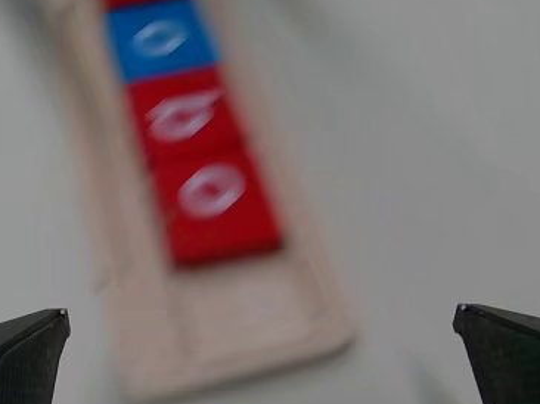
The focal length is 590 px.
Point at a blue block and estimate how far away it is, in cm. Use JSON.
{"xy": [160, 37], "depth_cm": 18.4}
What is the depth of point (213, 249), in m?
0.15
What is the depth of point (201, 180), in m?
0.16
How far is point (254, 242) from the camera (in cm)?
15.6
